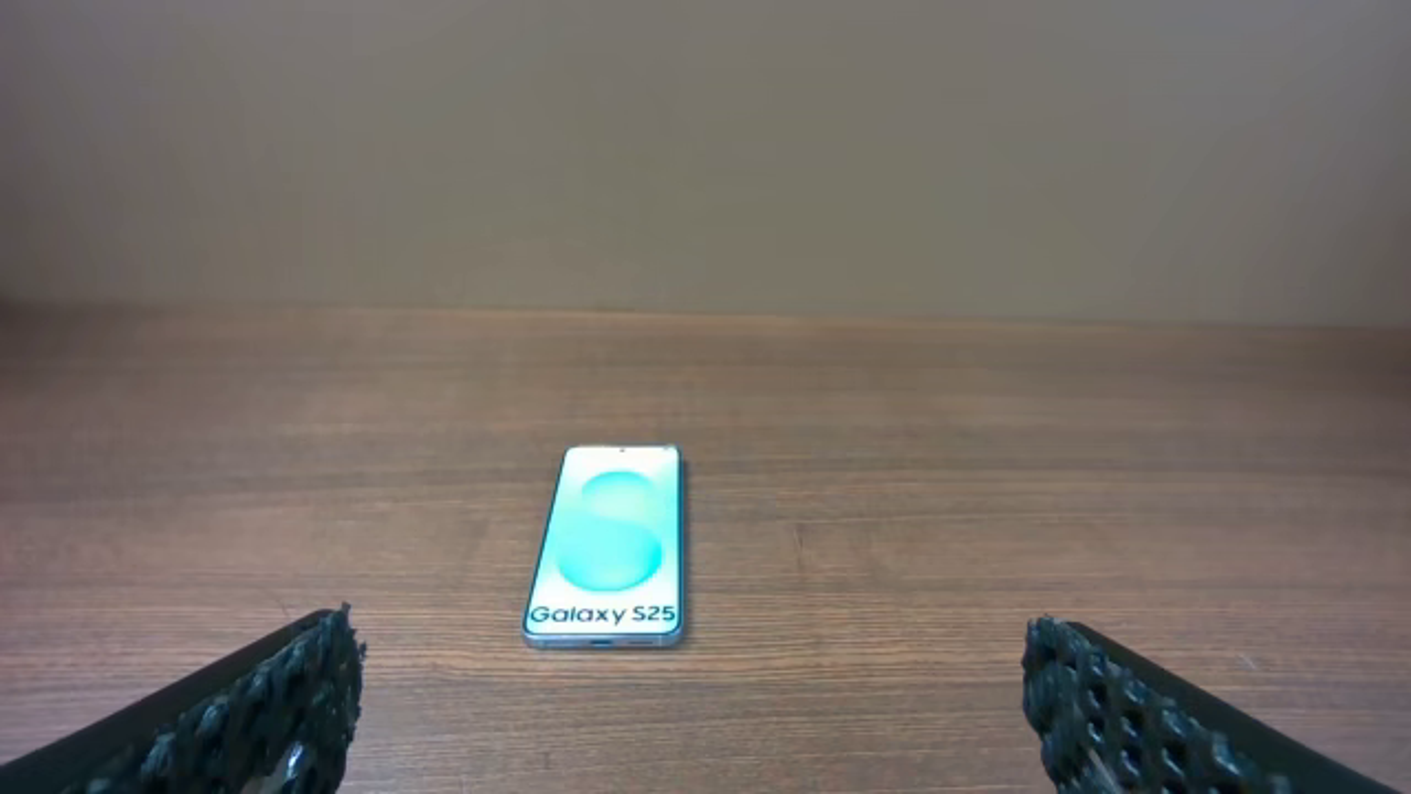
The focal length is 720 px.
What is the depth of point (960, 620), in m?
0.33
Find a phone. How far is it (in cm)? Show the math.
Pixel: (609, 572)
Edges: (541, 546), (684, 546)
Apparent size = 684 − 541 = 143 px
Actual size ≈ 7.0 cm
Depth = focal length × actual size / apparent size = 720 × 7.0 / 143 = 35.2 cm
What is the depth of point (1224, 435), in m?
0.48
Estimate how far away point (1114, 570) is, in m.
0.36
